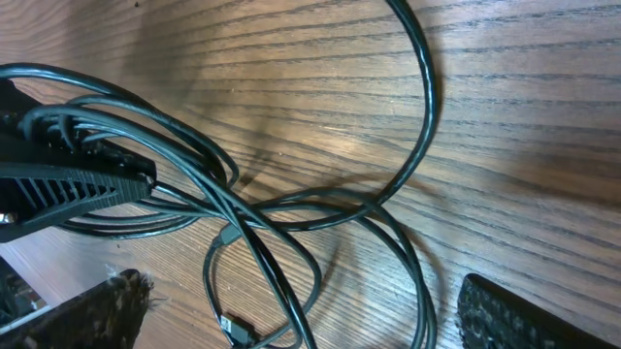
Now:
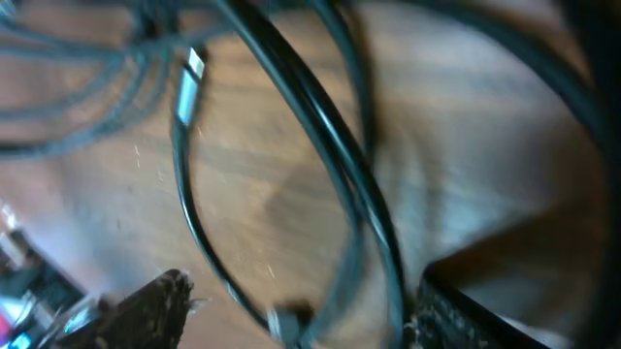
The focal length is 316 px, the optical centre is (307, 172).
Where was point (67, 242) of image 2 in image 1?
[63, 250]
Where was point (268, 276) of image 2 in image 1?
[226, 284]
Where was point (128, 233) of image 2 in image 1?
[130, 247]
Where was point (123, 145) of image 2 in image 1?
hidden
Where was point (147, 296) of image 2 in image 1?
on the gripper
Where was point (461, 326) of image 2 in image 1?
on the gripper
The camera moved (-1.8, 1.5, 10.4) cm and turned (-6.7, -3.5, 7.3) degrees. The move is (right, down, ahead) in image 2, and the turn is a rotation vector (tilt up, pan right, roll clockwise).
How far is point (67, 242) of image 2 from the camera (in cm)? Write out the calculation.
In image 1: (63, 250)
Lens distortion: small
Corrected for the turn = (63, 250) rotated by (6.7, 3.5, -7.3) degrees = (107, 236)
Disparity in x = 107 - 67 = 40 px
Pixels from centre = 107 - 307 = -200 px
Depth = (focal length × move right - pixels from centre × move ahead) / disparity = (316 × (-1.8) - (-200) × 10.4) / 40 = (-568.8 - (-2080)) / 40 = 1511.2 / 40 = 37.8 cm
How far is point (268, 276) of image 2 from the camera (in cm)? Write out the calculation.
In image 1: (226, 284)
Lens distortion: small
Corrected for the turn = (226, 284) rotated by (6.7, 3.5, -7.3) degrees = (261, 251)
Disparity in y = 251 - 276 = -25 px
Pixels from centre = 251 - 172 = 79 px
Depth = (focal length × move down - pixels from centre × move ahead) / disparity = (316 × 1.5 - 79 × 10.4) / (-25) = (474 - 821.6) / (-25) = -347.6 / (-25) = 13.9 cm
